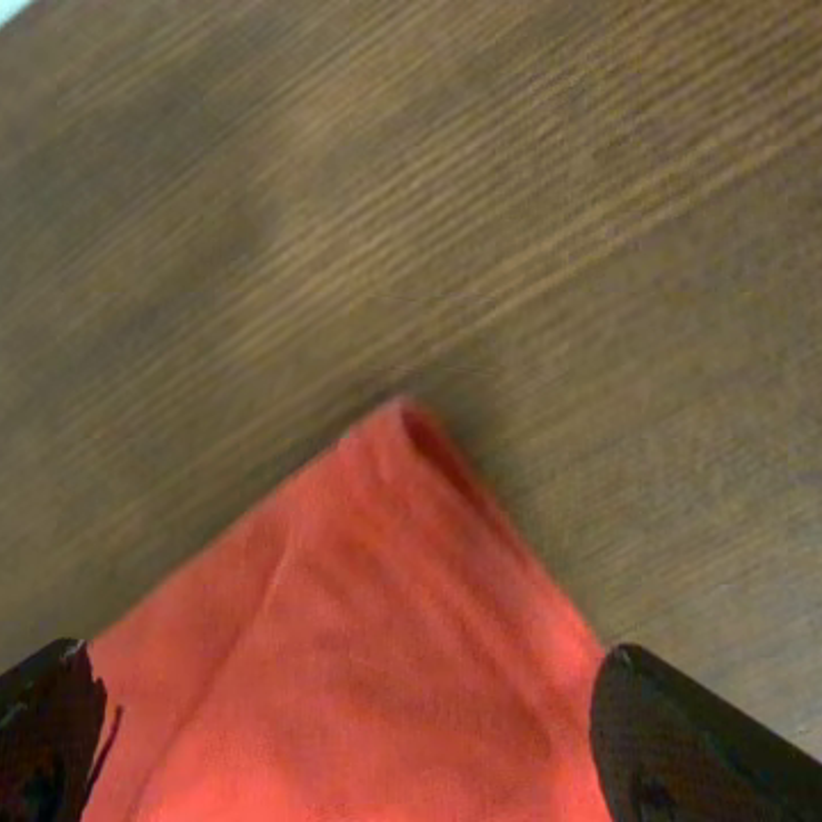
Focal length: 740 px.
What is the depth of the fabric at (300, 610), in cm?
15.0
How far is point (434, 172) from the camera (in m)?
0.15
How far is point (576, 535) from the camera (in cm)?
13.2
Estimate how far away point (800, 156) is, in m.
0.13
